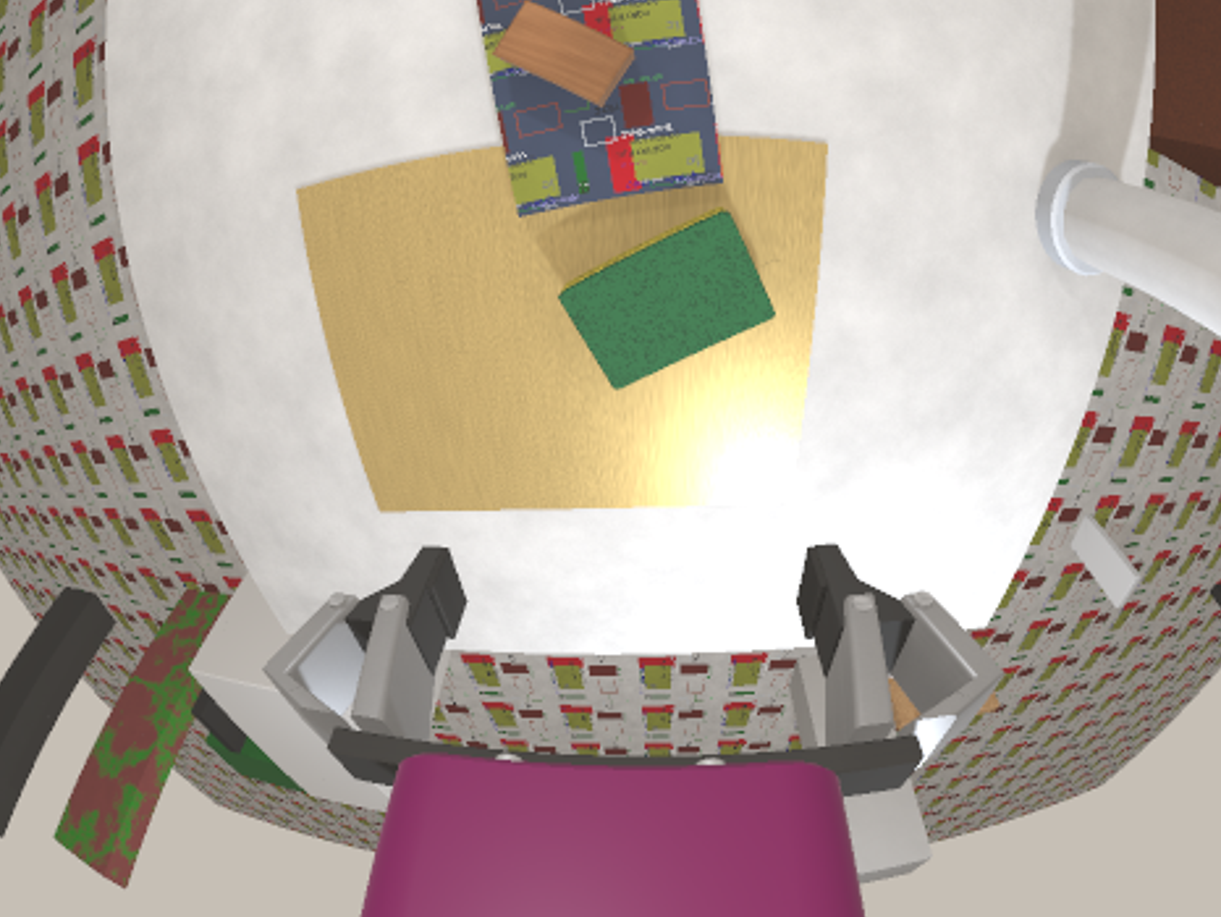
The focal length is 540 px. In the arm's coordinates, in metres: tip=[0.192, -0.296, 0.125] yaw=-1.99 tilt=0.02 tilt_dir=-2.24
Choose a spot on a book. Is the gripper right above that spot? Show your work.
Book: at (656, 93)
Going straight down, the gripper lands at: (639, 315)
Offset right in the picture ≈ 0.011 m
Offset up in the picture ≈ 0.136 m
Picture right, in the arm's axes = (cos(yaw), sin(yaw)) = (cos(-1.99), sin(-1.99)) = (-0.407, -0.913)
Picture up, in the arm's axes = (-sin(yaw), cos(yaw)) = (0.913, -0.407)
Move = offset right * picture right + offset up * picture up = 0.011 * (-0.407, -0.913) + 0.136 * (0.913, -0.407) = (0.120, -0.065) m
Goal = tip + move = (0.192, -0.296) + (0.120, -0.065) = (0.312, -0.361) m
Length of the move = sqrt(0.120^2 + (-0.065)^2) = 0.136 m
Lined up (within 0.02 m)? 0.136 >= 0.02, so no
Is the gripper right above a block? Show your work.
Block: at (564, 53)
Going straight down, the gripper lands at: (639, 315)
Offset right in the picture ≈ -0.037 m
Offset up in the picture ≈ 0.159 m
Picture right, in the arm's axes = (cos(yaw), sin(yaw)) = (cos(-1.99), sin(-1.99)) = (-0.407, -0.913)
Picture up, in the arm's axes = (-sin(yaw), cos(yaw)) = (0.913, -0.407)
Move = offset right * picture right + offset up * picture up = -0.037 * (-0.407, -0.913) + 0.159 * (0.913, -0.407) = (0.160, -0.031) m
Goal = tip + move = (0.192, -0.296) + (0.160, -0.031) = (0.352, -0.327) m
Length of the move = sqrt(0.160^2 + (-0.031)^2) = 0.163 m
Lined up (within 0.02 m)? 0.163 >= 0.02, so no
